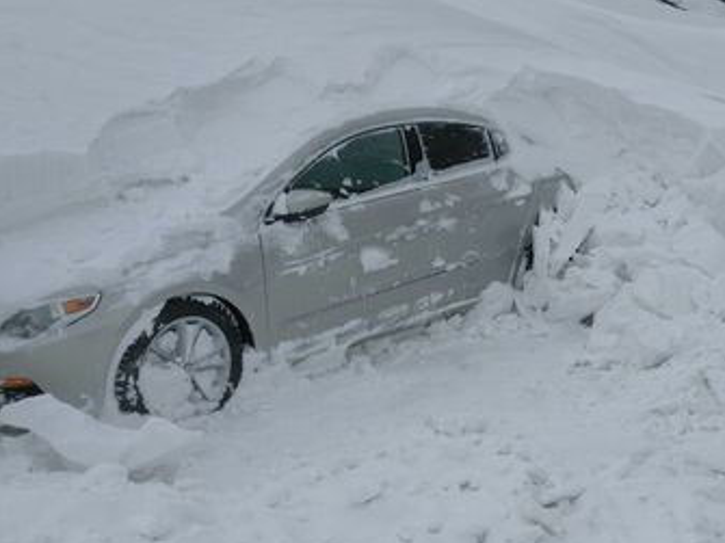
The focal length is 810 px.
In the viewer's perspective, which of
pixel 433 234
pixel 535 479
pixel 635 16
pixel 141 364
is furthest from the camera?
pixel 635 16

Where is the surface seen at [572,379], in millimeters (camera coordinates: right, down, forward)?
(1297, 667, 4935)

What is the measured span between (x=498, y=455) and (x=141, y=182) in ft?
10.3

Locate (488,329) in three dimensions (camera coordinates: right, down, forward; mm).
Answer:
(906, 419, 5778)

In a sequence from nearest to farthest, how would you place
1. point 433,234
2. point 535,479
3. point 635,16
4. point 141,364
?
point 535,479 → point 141,364 → point 433,234 → point 635,16

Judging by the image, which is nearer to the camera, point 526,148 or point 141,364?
point 141,364

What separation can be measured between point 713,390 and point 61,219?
407cm

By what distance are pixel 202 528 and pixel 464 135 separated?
3561 millimetres

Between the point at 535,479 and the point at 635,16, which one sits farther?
the point at 635,16

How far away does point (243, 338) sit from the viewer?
4.94 m

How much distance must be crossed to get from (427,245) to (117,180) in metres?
2.16

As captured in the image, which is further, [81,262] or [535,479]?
[81,262]

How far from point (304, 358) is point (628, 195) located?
2.92 meters

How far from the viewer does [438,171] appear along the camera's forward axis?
18.3ft

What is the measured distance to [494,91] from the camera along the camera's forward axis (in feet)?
22.7

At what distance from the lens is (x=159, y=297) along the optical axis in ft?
14.8

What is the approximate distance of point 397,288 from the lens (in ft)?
17.5

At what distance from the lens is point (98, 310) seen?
4.37 metres

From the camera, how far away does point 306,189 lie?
502cm

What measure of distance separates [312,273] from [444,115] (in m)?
1.57

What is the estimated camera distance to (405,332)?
5.52m

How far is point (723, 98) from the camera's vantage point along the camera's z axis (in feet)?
28.3

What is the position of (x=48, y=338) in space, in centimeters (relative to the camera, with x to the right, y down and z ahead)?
(-161, 34, 425)
